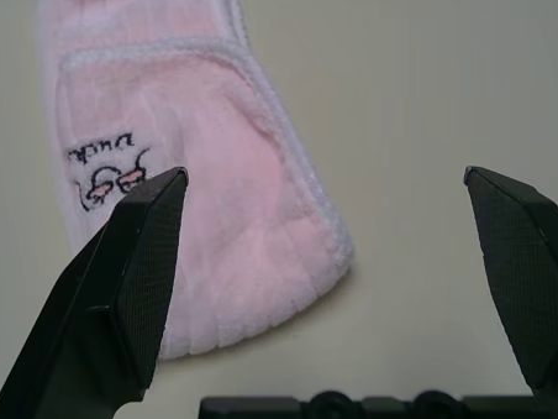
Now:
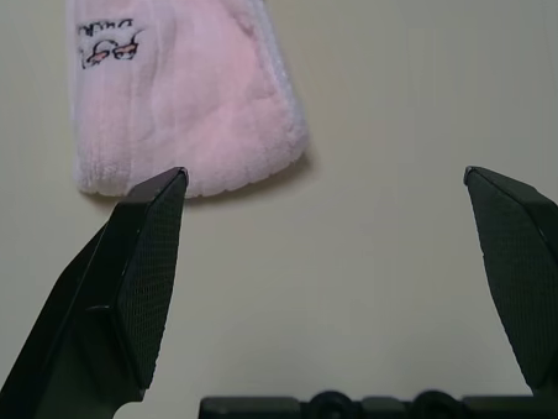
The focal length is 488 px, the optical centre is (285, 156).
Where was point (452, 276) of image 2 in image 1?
[455, 217]
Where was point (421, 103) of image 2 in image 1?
[417, 54]
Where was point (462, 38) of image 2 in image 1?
out of view
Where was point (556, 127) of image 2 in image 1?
[547, 74]
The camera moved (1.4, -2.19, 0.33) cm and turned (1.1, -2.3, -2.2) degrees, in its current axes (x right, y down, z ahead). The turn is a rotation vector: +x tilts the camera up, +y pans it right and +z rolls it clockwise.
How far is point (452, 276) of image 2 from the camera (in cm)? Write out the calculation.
Match in image 1: (455, 217)
Lens distortion: small
Corrected for the turn = (455, 217) rotated by (-1.1, 2.3, 2.2) degrees = (475, 235)
Parallax in y = 235 - 276 = -41 px
Pixels from centre = 235 - 156 = 79 px
Depth = (focal length * move down - pixels from centre * move ahead) / parallax = (488 * (-2.19) - 79 * 0.33) / (-41) = (-1068.72 - 26.07) / (-41) = -1094.79 / (-41) = 26.7 cm
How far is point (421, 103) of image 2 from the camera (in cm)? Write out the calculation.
Match in image 1: (417, 54)
Lens distortion: small
Corrected for the turn = (417, 54) rotated by (-1.1, 2.3, 2.2) degrees = (441, 68)
Parallax in y = 68 - 103 = -35 px
Pixels from centre = 68 - 156 = -88 px
Depth = (focal length * move down - pixels from centre * move ahead) / parallax = (488 * (-2.19) - (-88) * 0.33) / (-35) = (-1068.72 - (-29.04)) / (-35) = -1039.68 / (-35) = 29.7 cm
